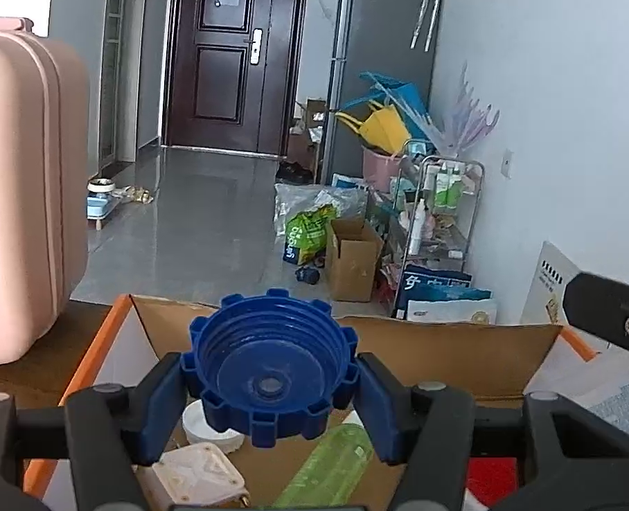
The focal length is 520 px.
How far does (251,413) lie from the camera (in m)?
0.13

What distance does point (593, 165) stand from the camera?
3.764 ft

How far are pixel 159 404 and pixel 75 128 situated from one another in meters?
0.30

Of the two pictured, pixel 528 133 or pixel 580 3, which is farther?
pixel 528 133

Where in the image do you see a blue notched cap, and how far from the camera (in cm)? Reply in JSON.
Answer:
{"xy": [268, 376], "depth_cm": 15.0}

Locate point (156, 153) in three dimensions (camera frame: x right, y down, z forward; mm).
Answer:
(-1346, -876, 4249)

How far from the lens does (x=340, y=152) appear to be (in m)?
2.88

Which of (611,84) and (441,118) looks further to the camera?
(441,118)

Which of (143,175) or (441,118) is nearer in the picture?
(441,118)

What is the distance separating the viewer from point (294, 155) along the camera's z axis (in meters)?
4.28

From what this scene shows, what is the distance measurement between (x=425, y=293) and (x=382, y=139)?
1.00 m

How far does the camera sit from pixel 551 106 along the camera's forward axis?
1.37 m

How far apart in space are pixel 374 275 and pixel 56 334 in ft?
6.14

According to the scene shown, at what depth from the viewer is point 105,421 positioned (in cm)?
8.7

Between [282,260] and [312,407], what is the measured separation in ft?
8.00

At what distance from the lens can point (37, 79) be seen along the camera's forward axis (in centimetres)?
27.8

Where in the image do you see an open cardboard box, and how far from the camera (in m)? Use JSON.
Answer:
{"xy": [448, 338], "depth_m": 0.362}

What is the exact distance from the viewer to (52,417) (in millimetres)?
95

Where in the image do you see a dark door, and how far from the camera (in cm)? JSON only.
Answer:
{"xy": [237, 37], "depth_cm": 421.1}

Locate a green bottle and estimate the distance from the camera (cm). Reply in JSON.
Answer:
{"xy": [330, 466], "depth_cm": 27.0}

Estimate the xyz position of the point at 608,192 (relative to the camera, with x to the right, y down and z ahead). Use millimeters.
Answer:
(696, -140, 1076)

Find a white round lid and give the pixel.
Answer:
(206, 437)
